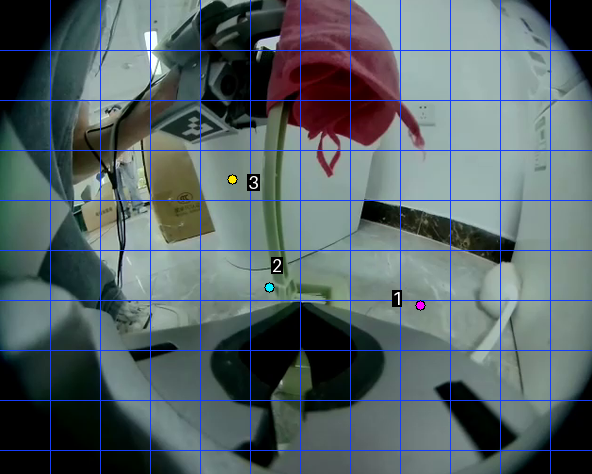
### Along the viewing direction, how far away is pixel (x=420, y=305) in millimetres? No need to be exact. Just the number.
201

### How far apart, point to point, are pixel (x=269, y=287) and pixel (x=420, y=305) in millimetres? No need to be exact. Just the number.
304

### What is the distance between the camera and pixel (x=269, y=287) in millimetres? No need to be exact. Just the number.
288

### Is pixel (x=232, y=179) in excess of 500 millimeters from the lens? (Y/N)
N.

